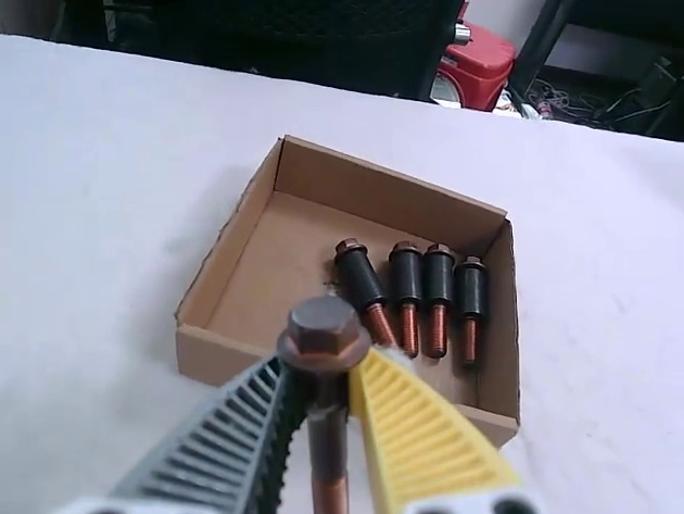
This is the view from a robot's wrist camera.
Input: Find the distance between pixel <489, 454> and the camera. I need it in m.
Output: 0.084
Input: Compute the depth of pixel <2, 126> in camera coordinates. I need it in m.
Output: 0.293
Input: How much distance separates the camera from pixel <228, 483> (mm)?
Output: 85
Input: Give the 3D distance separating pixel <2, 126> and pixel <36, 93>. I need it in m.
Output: 0.036
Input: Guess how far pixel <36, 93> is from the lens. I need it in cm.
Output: 31.7
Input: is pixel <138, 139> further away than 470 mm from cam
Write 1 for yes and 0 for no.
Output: 0
